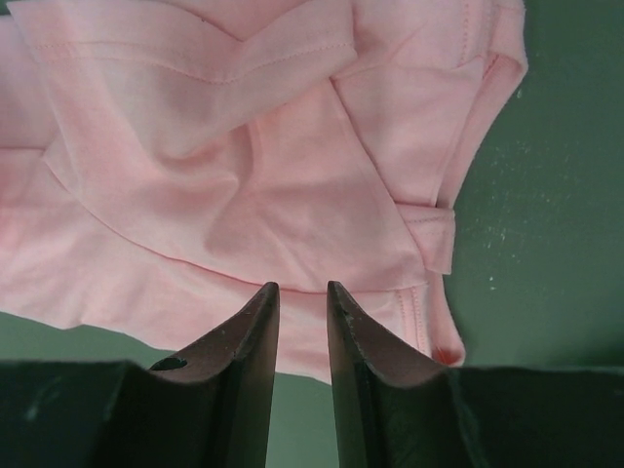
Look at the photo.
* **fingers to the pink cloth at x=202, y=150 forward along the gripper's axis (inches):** 2
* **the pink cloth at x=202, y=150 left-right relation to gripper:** left
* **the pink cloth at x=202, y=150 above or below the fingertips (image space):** above
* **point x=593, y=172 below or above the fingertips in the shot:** above
